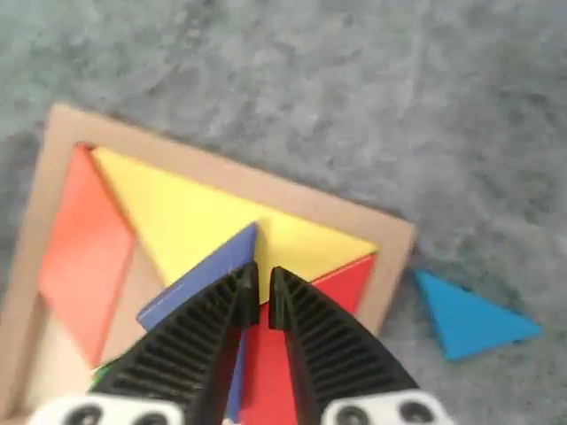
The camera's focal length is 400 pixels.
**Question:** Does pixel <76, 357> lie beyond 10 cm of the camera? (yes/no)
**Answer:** yes

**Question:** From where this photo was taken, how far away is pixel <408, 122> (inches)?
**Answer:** 5.3 in

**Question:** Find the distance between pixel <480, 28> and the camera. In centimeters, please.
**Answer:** 13.2 cm

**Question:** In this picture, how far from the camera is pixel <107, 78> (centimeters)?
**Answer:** 13.5 cm

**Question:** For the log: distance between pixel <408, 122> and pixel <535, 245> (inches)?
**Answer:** 2.5 in

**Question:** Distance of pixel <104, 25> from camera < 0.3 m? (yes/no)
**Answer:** yes

